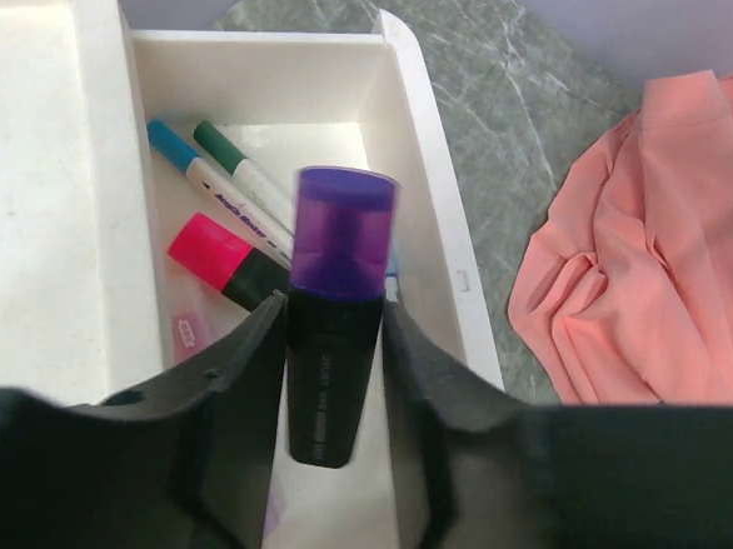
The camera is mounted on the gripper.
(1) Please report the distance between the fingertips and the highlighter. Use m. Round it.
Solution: 0.03 m
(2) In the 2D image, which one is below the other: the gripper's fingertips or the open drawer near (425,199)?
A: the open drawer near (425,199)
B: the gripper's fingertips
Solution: B: the gripper's fingertips
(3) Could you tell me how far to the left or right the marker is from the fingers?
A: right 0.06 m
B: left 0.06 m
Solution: B: left 0.06 m
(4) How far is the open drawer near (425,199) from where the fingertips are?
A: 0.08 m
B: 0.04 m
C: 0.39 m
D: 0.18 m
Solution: A: 0.08 m
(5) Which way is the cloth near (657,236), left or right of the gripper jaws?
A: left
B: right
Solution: B: right
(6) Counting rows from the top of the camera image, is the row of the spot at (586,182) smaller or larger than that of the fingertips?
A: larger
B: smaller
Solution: B: smaller
